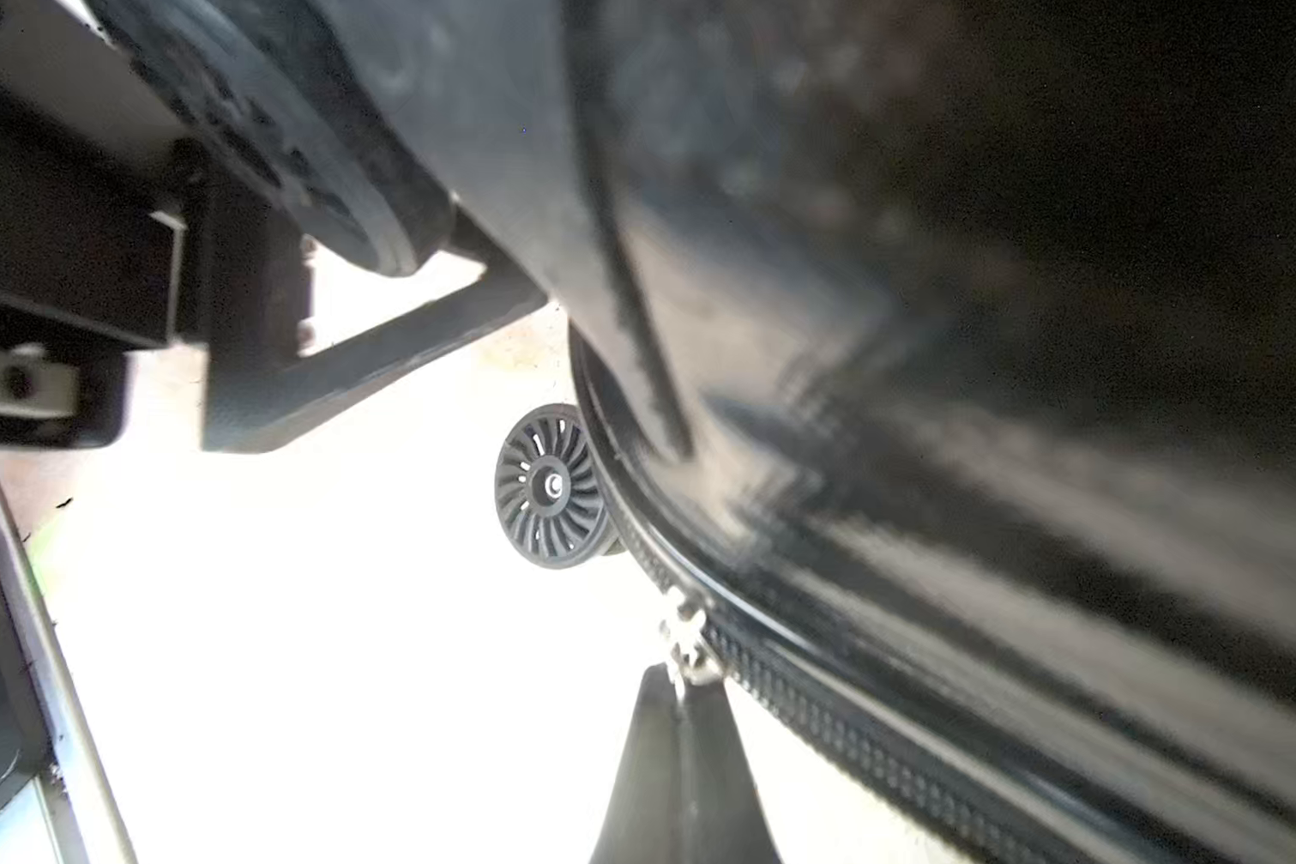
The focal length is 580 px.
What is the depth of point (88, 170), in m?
0.110
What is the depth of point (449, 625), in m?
0.229
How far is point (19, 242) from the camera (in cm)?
9.9
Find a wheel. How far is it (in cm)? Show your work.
Pixel: (546, 492)
Endpoints: (525, 416), (568, 566)
Apparent span = sqrt((568 - 525)**2 + (566 - 416)**2) = 156 px
True span ~ 6.1 cm
Depth = focal length * true span / apparent span = 580 * 6.1 / 156 = 22.7 cm
